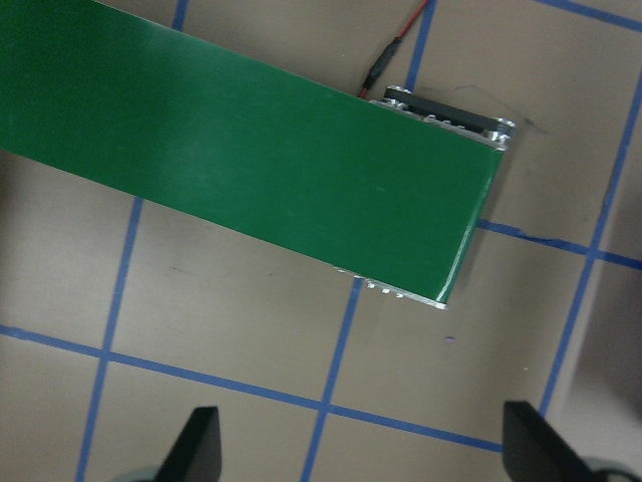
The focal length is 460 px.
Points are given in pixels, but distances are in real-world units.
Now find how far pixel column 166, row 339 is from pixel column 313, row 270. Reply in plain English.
Straight line: 178 millimeters.
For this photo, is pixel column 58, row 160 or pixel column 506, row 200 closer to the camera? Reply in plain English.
Pixel column 58, row 160 is closer to the camera.
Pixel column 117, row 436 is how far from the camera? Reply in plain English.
I'd estimate 518 millimeters.
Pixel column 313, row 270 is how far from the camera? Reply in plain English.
504 millimeters.
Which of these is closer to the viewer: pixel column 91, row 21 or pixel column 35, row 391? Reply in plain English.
Pixel column 91, row 21 is in front.
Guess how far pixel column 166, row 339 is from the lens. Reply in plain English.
It's 507 millimeters away.
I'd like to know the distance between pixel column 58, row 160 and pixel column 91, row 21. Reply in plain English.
It comes to 124 millimeters.
